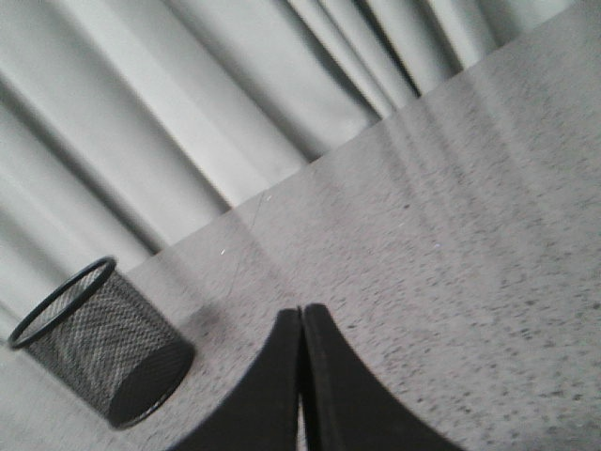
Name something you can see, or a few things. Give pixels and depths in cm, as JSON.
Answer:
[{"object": "bucket", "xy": [99, 343], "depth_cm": 31.0}]

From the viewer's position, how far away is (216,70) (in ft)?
1.965

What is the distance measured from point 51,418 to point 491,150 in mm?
448

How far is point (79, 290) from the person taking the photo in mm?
370

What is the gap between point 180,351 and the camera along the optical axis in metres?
0.353

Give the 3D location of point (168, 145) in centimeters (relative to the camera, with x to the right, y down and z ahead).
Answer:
(-19.3, -10.0, 65.6)

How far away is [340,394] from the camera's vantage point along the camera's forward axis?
0.244ft

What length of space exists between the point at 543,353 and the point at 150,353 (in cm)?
25.7

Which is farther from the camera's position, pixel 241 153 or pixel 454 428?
pixel 241 153

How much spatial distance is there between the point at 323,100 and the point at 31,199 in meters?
0.444

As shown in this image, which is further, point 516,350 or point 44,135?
point 44,135

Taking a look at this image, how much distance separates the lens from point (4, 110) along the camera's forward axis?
0.635m

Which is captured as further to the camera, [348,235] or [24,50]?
[24,50]

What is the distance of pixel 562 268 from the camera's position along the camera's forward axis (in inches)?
8.53

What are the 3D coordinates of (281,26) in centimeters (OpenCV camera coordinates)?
(-2.9, -24.0, 58.7)

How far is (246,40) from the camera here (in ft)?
1.964

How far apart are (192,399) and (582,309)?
0.243 meters

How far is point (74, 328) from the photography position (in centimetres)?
29.9
